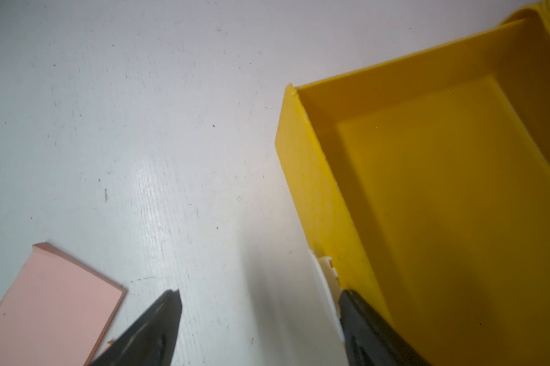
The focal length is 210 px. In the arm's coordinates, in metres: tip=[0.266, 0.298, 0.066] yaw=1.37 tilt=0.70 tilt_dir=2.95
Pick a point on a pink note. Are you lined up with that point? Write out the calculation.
Pink note: pixel (47, 325)
Going straight down, the gripper lands at: (256, 277)
Gap right in the picture ≈ -0.149 m
Gap up in the picture ≈ -0.031 m
Picture right, in the arm's axes = (cos(yaw), sin(yaw)) = (cos(1.37), sin(1.37)) = (0.199, 0.980)
Picture up, in the arm's axes = (-sin(yaw), cos(yaw)) = (-0.980, 0.199)
Move = gap right * picture right + gap up * picture up = -0.149 * (0.199, 0.980) + (-0.031) * (-0.980, 0.199) = (0.001, -0.152) m
Goal = tip + move = (0.266, 0.298) + (0.001, -0.152) = (0.267, 0.146) m
Length of the move = sqrt(0.001^2 + (-0.152)^2) = 0.152 m
Lined up (within 0.02 m)? 0.152 >= 0.02, so no
